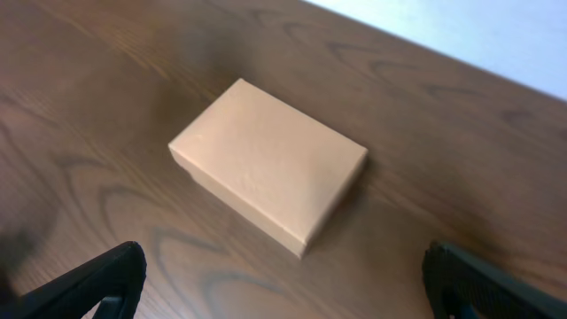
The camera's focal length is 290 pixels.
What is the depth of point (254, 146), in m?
0.341
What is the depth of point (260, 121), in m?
0.359
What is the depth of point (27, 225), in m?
0.407
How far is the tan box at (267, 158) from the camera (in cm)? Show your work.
Real span: about 19.6 cm
Endpoints: (202, 114), (334, 204)
Span in the image = sqrt((334 - 202)^2 + (204 - 114)^2) = 160 px
Distance from the camera = focal length * real span / span in the image = 290 * 19.6 / 160 = 35.5 cm
